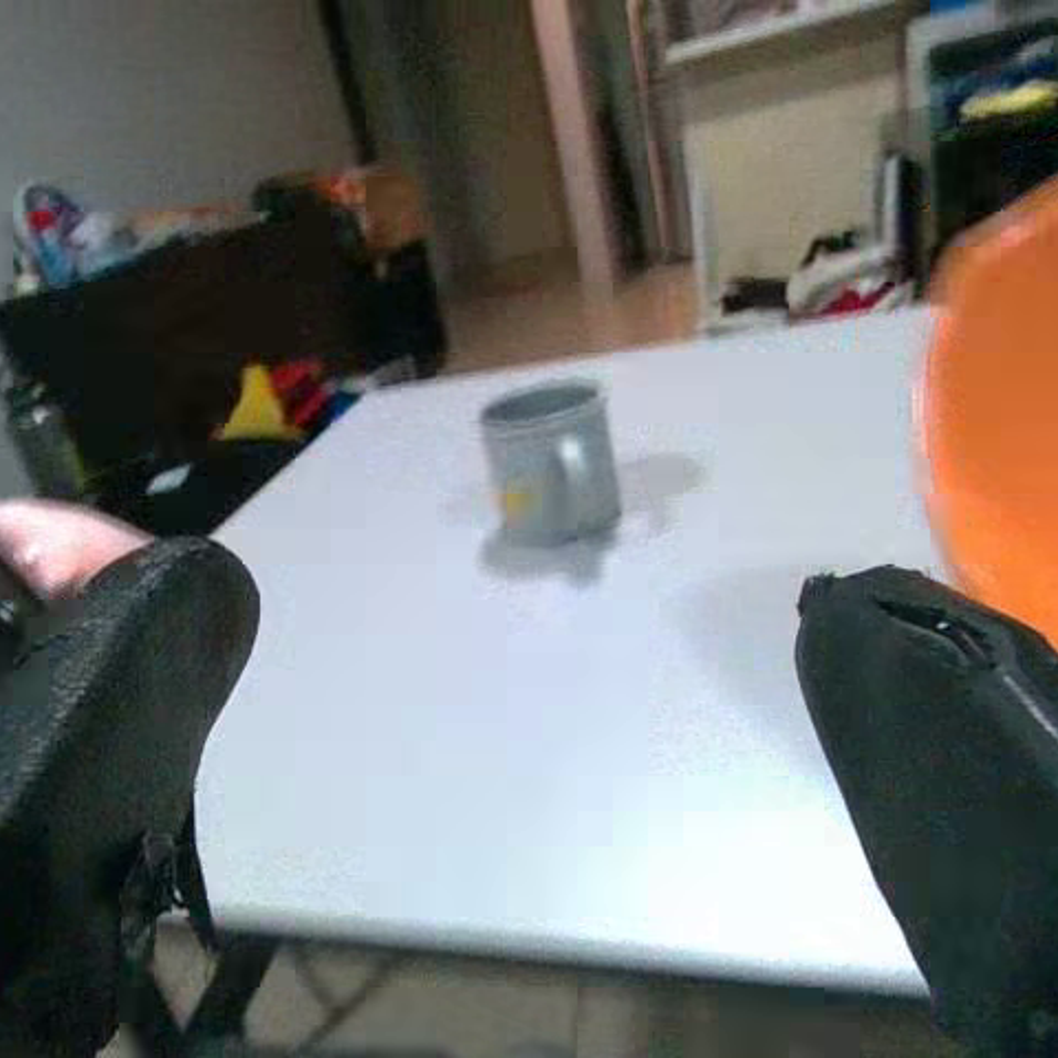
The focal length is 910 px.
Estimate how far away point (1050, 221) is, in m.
0.246
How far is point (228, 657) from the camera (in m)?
0.096
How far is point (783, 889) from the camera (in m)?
0.294
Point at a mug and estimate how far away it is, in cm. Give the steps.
Location: (547, 439)
Endpoints: (491, 477), (612, 450)
Size in the image = √((612 − 491)² + (477 − 450)²) = 124 px
Real size ≈ 7.4 cm
Distance from the camera = focal length × real size / size in the image = 910 × 7.4 / 124 = 54.3 cm
